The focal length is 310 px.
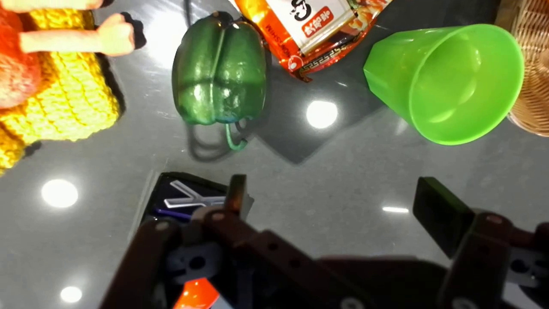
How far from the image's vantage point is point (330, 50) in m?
0.282

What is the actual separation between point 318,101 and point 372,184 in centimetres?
12.9

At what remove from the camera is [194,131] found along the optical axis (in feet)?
1.077

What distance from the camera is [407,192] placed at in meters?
0.395

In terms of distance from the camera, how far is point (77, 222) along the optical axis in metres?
0.351

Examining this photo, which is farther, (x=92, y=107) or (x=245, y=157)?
(x=245, y=157)

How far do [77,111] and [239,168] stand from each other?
0.164 m

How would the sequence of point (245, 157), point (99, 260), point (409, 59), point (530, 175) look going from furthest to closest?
1. point (530, 175)
2. point (99, 260)
3. point (245, 157)
4. point (409, 59)

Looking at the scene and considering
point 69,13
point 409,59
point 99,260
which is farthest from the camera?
point 99,260

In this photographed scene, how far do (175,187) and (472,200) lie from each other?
37.4 centimetres

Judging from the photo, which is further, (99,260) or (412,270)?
(99,260)

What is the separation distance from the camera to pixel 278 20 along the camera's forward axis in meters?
0.267

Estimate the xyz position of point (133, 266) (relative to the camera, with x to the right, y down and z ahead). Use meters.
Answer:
(-0.040, 0.031, 0.088)

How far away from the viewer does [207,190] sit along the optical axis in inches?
13.41

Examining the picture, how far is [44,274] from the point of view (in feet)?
1.225

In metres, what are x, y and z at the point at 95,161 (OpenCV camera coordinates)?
(-0.186, 0.007, 0.327)

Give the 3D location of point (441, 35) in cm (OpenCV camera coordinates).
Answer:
(11.7, -8.3, 21.9)

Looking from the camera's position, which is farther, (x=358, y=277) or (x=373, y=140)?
(x=373, y=140)

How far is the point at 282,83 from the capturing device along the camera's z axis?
1.050 ft

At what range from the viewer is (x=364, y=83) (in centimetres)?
33.1

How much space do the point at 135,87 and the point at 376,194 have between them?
29.7 centimetres

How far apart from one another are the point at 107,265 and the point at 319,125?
30.3 cm

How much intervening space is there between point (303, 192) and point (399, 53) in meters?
0.189
